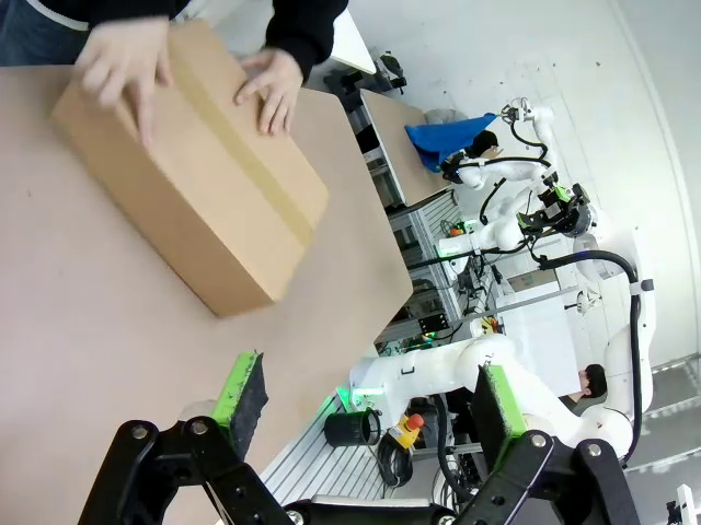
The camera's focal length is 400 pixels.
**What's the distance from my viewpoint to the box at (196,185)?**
40.4 centimetres

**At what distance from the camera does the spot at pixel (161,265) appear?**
45.2 centimetres

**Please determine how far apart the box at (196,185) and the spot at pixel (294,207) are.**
16.4 centimetres

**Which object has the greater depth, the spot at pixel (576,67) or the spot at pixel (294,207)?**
the spot at pixel (576,67)

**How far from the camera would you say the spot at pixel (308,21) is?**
54.4 centimetres

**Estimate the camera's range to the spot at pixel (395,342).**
229.2 centimetres

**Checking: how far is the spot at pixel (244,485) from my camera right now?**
7.7 centimetres

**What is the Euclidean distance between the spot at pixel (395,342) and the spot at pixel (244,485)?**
226.8 centimetres

